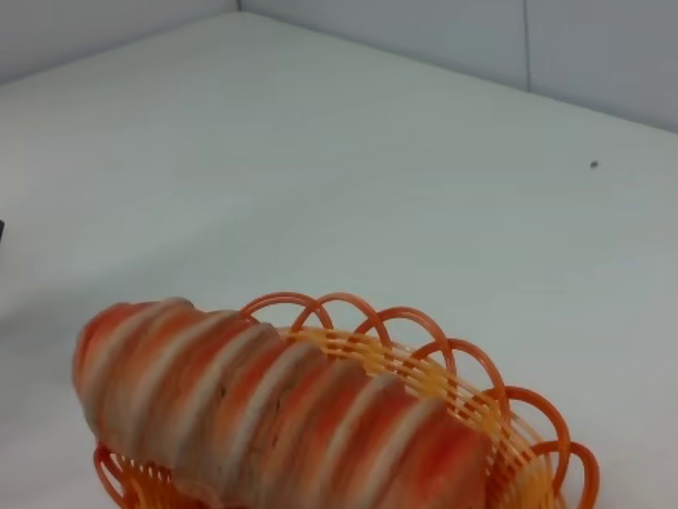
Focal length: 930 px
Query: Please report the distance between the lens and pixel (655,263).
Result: Roughly 42.9 cm
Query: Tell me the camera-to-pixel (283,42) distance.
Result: Roughly 83.8 cm
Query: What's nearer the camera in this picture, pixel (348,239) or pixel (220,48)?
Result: Pixel (348,239)
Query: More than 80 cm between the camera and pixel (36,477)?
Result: No
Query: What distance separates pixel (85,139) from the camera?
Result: Roughly 69.8 cm
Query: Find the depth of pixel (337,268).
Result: Roughly 47.1 cm
